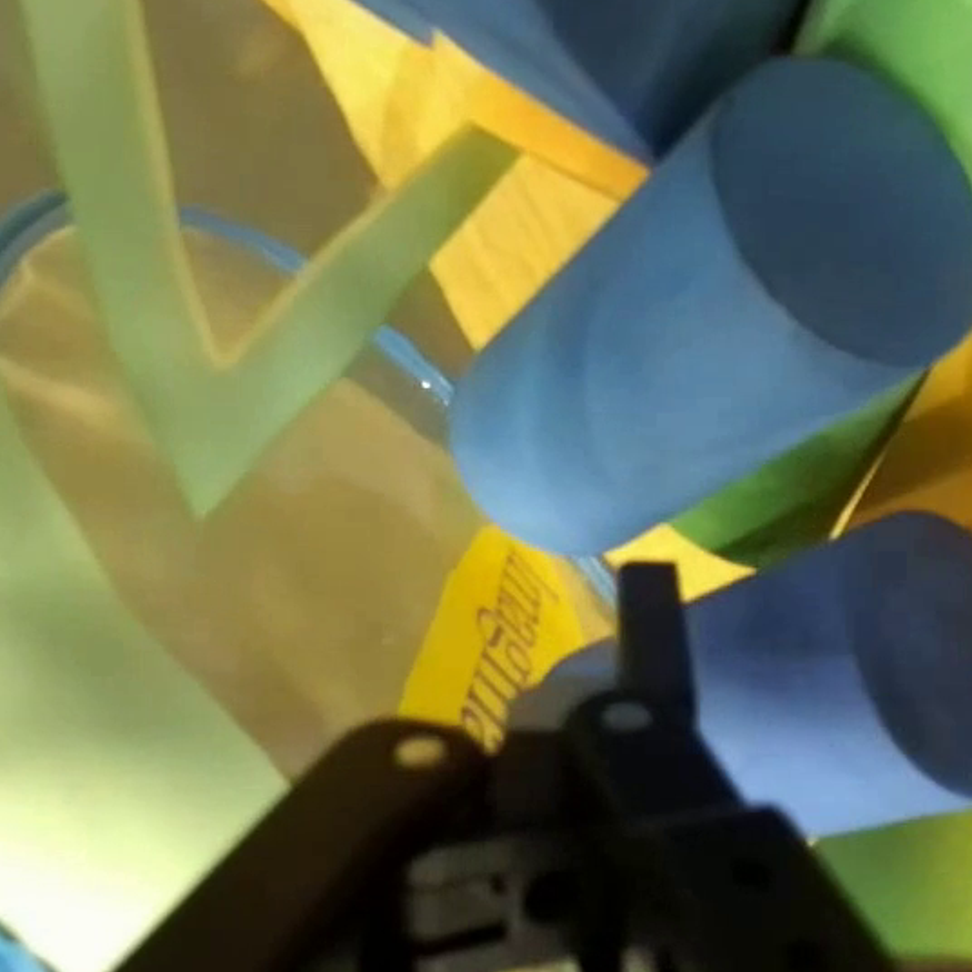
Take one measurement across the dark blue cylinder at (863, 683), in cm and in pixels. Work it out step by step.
Actual size ≈ 3.5 cm
Opposite edges: (835, 541), (891, 822)
Size in pixels = √((891 - 835)² + (822 - 541)²) = 287 px
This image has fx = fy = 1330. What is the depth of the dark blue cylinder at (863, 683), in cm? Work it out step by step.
Distance = focal length · actual size / size in pixels = 1330 · 3.5 / 287 = 16.2 cm
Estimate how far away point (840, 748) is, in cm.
16.3
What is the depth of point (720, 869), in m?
0.095
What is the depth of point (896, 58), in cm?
15.0
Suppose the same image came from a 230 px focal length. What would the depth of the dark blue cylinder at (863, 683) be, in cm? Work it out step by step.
Distance = focal length · actual size / size in pixels = 230 · 3.5 / 287 = 2.8 cm
